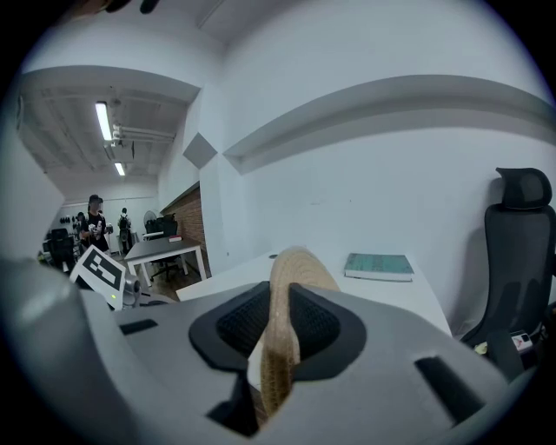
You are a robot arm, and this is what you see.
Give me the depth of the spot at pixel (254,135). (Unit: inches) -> 26.9in
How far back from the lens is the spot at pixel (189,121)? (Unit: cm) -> 85.0cm
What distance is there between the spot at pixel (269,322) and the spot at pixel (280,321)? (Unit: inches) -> 0.4in
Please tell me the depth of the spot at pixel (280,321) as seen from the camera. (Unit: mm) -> 98mm
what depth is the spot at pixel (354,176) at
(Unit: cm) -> 52.2cm
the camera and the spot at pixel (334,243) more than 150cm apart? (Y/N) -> N
